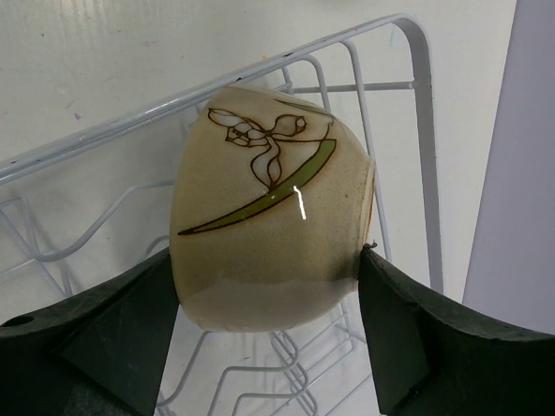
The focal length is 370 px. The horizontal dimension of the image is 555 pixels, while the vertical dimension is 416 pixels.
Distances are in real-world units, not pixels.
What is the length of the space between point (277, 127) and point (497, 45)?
0.356 m

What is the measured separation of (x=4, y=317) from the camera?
207 mm

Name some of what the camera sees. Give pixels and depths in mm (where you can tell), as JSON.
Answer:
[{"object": "yellow-green bowl", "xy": [270, 241], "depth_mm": 128}, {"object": "dish rack", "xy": [116, 127]}]

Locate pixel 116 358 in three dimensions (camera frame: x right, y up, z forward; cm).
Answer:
(-4.0, -3.7, 9.1)

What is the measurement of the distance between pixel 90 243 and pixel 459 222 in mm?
389

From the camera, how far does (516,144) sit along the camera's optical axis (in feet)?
1.307

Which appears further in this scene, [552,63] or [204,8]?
[552,63]

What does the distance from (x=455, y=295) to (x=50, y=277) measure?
0.457m

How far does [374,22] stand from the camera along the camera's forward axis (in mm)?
154

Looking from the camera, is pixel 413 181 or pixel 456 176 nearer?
pixel 413 181

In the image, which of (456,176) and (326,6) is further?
(456,176)

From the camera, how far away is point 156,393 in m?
0.119

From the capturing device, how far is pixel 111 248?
0.228 meters

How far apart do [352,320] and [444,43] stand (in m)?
0.279

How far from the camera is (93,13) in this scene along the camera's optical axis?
0.189 m

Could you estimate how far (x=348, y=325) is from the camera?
372 millimetres

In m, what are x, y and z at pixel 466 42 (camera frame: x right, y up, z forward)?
(0.180, 0.158, 0.346)

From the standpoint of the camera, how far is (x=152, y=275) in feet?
0.376
